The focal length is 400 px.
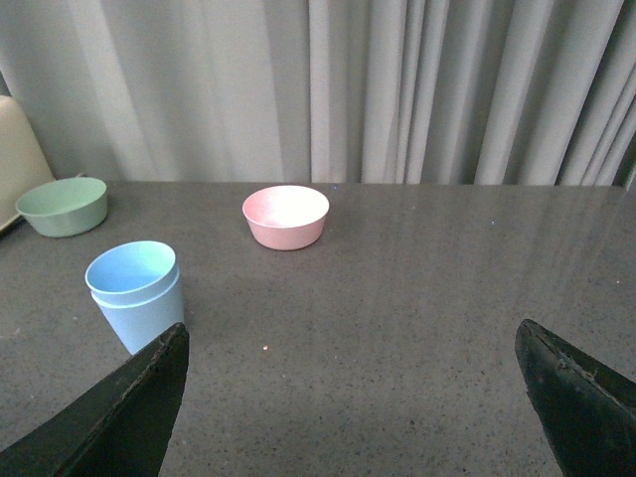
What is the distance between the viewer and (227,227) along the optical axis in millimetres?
596

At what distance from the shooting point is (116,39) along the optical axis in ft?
1.939

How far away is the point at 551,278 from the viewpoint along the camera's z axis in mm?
489

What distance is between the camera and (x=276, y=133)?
67.2cm

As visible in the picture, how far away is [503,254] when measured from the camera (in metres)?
0.532

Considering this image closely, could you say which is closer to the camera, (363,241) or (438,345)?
(438,345)

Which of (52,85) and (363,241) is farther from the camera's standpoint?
(52,85)

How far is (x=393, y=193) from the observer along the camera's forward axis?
0.694m

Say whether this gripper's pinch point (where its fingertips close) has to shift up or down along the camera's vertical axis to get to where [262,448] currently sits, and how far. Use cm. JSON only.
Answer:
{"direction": "down", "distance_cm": 14.0}

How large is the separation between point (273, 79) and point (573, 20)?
44.5 cm

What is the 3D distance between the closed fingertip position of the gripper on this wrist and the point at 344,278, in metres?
0.390

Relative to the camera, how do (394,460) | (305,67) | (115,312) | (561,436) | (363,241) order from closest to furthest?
(561,436), (394,460), (115,312), (363,241), (305,67)

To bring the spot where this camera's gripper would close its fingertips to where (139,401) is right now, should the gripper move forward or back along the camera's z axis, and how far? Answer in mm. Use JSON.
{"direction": "back", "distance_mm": 25}

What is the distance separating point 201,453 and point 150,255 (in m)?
0.191

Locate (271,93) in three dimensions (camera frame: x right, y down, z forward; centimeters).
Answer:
(-7.4, -23.9, 63.3)

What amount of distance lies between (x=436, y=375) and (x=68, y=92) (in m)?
0.711

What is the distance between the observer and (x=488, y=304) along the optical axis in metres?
0.450

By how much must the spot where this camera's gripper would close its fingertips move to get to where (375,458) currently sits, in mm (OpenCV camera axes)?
(36, 144, 203)

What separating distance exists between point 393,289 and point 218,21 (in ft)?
1.521

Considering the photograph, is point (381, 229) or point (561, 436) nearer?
point (561, 436)

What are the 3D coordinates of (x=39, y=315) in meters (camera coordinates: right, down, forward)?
(-0.313, 0.081, 0.439)

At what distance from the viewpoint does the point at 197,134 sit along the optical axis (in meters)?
0.697

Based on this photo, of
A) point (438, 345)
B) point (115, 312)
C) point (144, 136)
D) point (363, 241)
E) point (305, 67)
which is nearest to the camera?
point (115, 312)

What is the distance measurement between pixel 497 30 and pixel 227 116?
1.454ft

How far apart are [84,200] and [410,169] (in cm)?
54.7

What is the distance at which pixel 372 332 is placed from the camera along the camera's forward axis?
415 mm

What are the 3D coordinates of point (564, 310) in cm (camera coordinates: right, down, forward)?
(27.7, 7.6, 44.1)
